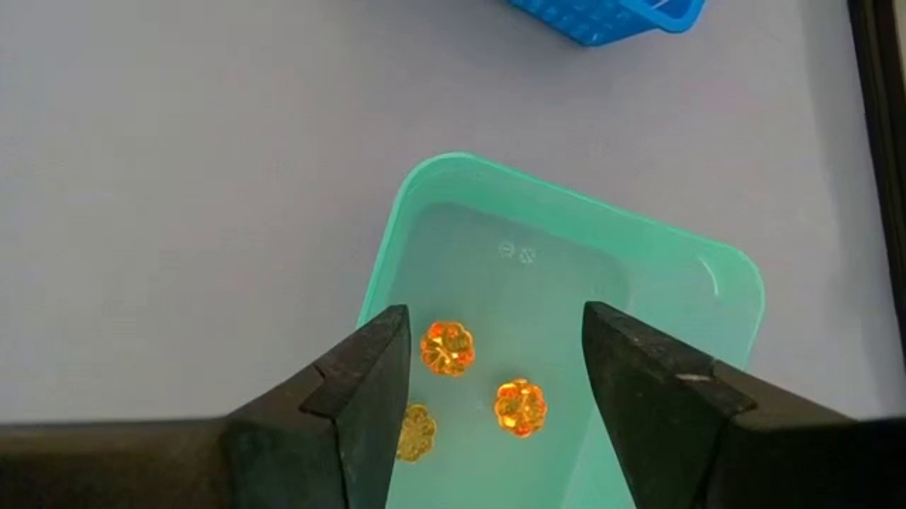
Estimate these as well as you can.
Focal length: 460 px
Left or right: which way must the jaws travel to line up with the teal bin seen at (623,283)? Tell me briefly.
Right!
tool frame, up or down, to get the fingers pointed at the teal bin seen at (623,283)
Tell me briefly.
Shift down.
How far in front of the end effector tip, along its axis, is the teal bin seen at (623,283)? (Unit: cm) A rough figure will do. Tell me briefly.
10 cm along the approach axis.
